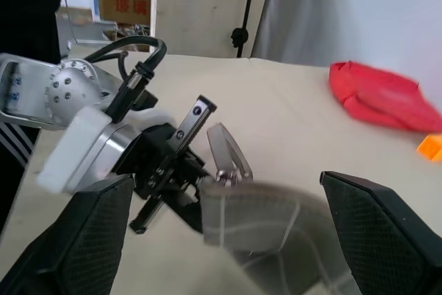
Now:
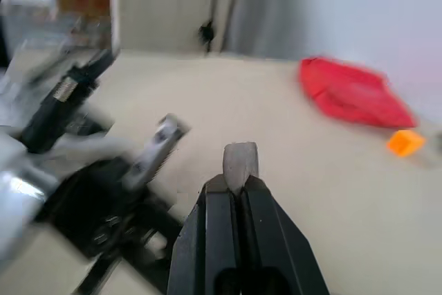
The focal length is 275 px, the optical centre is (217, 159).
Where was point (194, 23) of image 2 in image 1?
[226, 28]
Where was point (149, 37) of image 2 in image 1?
[183, 41]
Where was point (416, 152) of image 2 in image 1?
out of view
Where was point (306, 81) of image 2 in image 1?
[335, 85]
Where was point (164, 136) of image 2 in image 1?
moved
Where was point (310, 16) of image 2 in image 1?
[342, 21]
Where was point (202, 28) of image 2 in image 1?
[234, 32]
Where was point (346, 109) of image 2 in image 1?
[376, 112]
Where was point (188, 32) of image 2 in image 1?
[220, 36]
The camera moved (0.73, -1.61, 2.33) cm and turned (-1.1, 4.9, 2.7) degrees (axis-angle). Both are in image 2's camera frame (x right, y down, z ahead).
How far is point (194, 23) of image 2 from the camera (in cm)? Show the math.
Match in image 1: (226, 28)
Lens distortion: small
With the camera's turn undone = (226, 28) rotated by (1.1, -4.9, -2.7) degrees = (196, 21)
Disparity in x = 196 - 194 = 2 px, too small to triangulate
Depth by eye: about 87.4 cm
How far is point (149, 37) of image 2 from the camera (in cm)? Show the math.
Match in image 1: (183, 41)
Lens distortion: small
With the camera's turn undone = (183, 41) rotated by (1.1, -4.9, -2.7) degrees = (153, 35)
Disparity in x = 153 - 149 = 4 px, too small to triangulate
Depth by eye: about 86.4 cm
